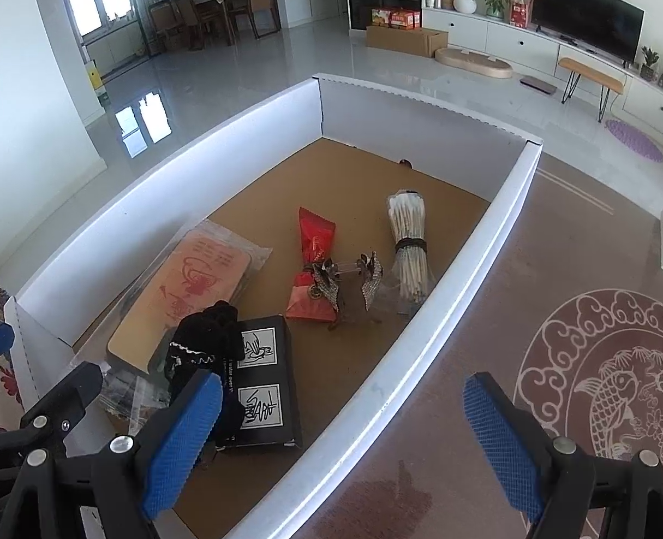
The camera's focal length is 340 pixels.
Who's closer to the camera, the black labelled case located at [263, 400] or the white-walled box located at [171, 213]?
The black labelled case sits closer.

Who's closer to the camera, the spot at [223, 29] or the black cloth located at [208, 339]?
The black cloth located at [208, 339] sits closer.

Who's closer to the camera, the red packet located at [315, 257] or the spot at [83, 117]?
The red packet located at [315, 257] sits closer.

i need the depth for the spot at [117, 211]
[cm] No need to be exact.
28 cm, roughly.

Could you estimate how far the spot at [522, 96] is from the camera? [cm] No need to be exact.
The depth is 176 cm.

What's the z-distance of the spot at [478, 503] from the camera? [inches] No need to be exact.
About 7 in.

